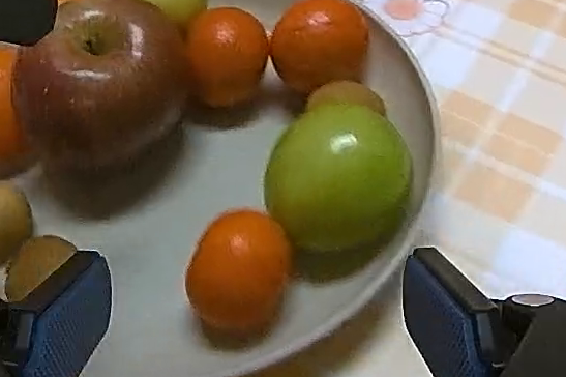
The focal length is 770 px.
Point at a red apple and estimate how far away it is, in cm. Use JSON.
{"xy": [105, 85], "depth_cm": 25.2}
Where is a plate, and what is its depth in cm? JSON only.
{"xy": [145, 216], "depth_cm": 27.5}
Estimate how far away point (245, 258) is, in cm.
22.1
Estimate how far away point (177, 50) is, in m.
0.27
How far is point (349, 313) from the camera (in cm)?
21.6
